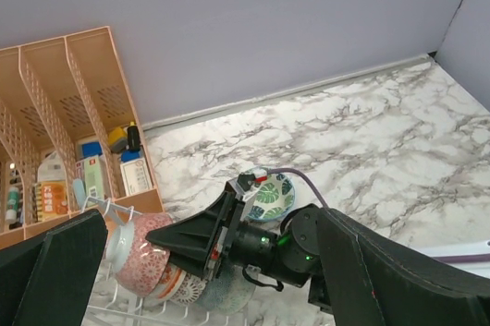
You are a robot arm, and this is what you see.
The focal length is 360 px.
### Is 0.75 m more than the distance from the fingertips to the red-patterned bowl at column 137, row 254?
Yes.

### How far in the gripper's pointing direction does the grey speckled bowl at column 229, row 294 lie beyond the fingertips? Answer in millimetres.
117 mm in the pointing direction.

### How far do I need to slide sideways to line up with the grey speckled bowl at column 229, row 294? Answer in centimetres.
Approximately 1.1 cm to the right.

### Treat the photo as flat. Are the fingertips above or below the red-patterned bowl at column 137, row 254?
In the photo, the fingertips are above the red-patterned bowl at column 137, row 254.

